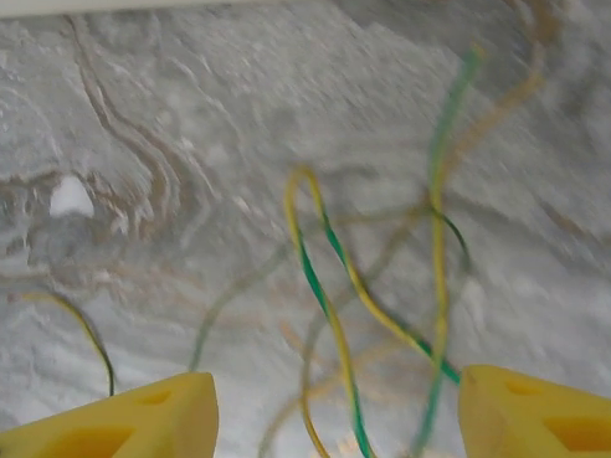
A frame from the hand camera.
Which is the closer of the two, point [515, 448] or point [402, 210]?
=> point [515, 448]
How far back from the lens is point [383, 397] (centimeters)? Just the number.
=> 17.5
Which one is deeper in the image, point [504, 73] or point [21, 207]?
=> point [21, 207]
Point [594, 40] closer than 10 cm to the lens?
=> Nope.
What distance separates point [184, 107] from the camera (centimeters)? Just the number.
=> 19.8
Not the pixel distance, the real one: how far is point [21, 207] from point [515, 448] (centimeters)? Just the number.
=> 21.7
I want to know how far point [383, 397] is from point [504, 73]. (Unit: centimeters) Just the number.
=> 12.4
